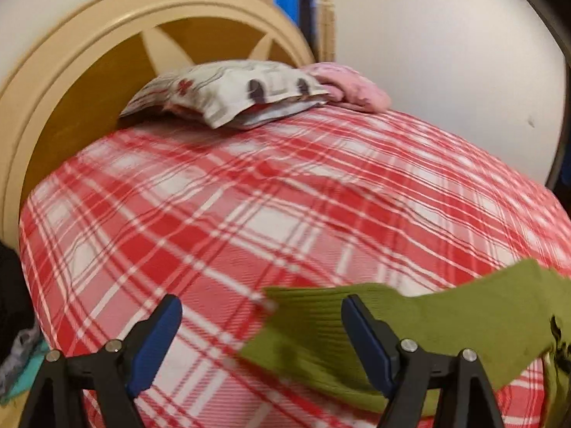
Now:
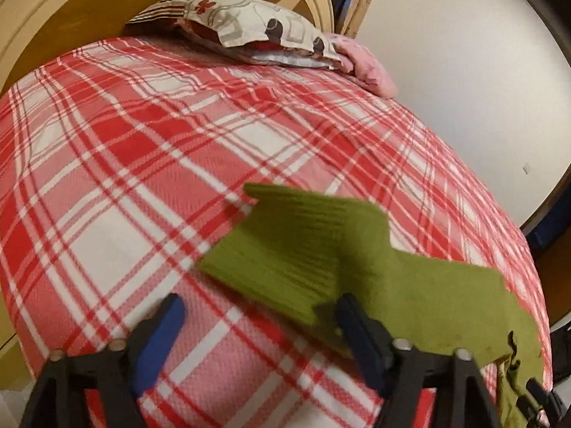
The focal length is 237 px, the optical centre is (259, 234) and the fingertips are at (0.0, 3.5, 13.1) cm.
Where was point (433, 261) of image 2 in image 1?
[455, 290]
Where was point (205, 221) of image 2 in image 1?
[237, 324]
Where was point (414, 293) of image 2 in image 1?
[437, 333]
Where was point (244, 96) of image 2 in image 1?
[246, 179]
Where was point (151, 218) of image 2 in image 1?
[193, 330]
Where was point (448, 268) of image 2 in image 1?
[473, 288]
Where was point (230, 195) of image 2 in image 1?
[254, 295]
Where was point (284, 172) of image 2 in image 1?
[297, 257]
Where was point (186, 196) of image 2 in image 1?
[217, 305]
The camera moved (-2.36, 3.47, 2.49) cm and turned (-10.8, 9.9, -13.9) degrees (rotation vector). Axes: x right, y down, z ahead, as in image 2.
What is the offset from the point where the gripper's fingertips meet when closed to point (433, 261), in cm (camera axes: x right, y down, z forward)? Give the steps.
Match in image 1: (455, 290)
Lens distortion: too large to triangulate
Depth by eye ≈ 18.3 cm
Right of the camera ≈ 16.9 cm
Down from the camera ≈ 2.7 cm
Offset = (right, down, depth) − fingertips = (16.9, 2.7, 18.3) − (0.0, 3.5, 13.1) = (16.9, -0.8, 5.2) cm
Between the fingers? no
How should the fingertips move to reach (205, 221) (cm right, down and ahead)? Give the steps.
Match in image 1: (237, 324)
Lens distortion: too large to triangulate
Depth by eye ≈ 14.4 cm
Right of the camera = (x − centre x) × depth / focal length = (205 − 259) × 14.4 / 237 = -3.3 cm
Down from the camera = (y − centre y) × depth / focal length = (221 − 234) × 14.4 / 237 = -0.8 cm
Offset = (right, down, depth) − fingertips = (-3.3, -0.8, 14.4) − (0.0, 3.5, 13.1) = (-3.3, -4.3, 1.3) cm
Between the fingers? no
